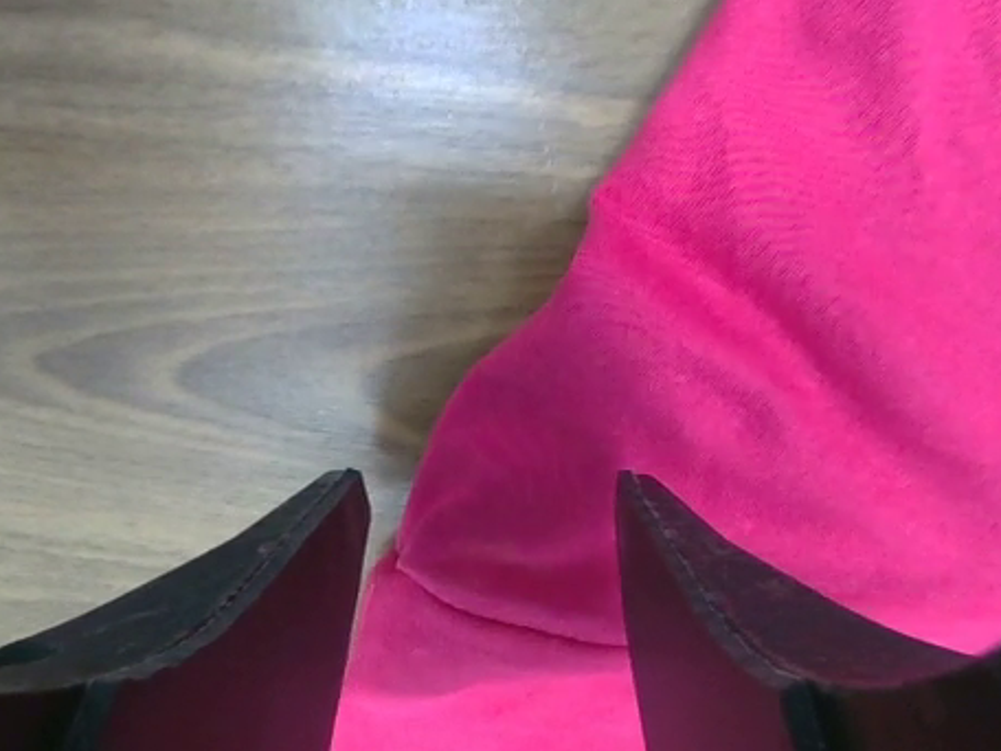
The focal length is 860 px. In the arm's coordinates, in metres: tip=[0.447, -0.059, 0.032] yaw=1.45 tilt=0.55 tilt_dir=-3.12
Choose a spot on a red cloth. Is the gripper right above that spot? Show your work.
Red cloth: at (890, 293)
Going straight down, the gripper lands at: (492, 472)
Error right in the image ≈ 0.065 m
Error up in the image ≈ 0.034 m
Image right, in the arm's axes = (cos(yaw), sin(yaw)) = (cos(1.45), sin(1.45)) = (0.121, 0.993)
Image up, in the arm's axes = (-sin(yaw), cos(yaw)) = (-0.993, 0.121)
Move = error right × image right + error up × image up = 0.065 × (0.121, 0.993) + 0.034 × (-0.993, 0.121) = (-0.026, 0.069) m
Goal = tip + move = (0.447, -0.059) + (-0.026, 0.069) = (0.421, 0.010) m
Distance to move = √((-0.026)² + 0.069²) = 0.074 m
Lined up (within 0.02 m)? 0.074 ≥ 0.02, so no
